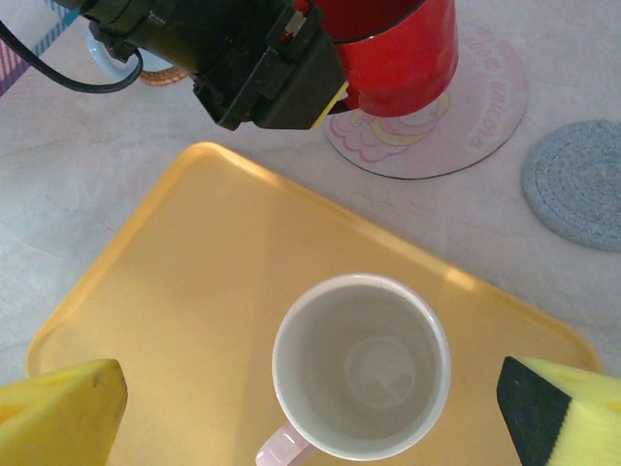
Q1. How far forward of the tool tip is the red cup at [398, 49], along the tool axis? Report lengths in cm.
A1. Around 16.6 centimetres.

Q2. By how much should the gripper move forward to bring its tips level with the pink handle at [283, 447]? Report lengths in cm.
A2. Around 4.9 centimetres.

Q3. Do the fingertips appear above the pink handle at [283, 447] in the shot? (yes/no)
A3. Yes.

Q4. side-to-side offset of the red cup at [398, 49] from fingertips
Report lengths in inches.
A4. Right: 1.9 inches.

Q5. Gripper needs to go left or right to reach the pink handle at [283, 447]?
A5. Left.

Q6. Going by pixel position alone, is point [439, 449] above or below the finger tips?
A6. Below.

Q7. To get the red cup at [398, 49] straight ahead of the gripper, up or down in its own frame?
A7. Up.

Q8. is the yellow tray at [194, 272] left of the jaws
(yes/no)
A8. Yes.

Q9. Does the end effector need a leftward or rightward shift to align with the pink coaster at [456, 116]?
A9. Right.

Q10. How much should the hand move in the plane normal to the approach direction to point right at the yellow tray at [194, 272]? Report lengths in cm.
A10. Left: 10.1 centimetres, then down: 10.5 centimetres.

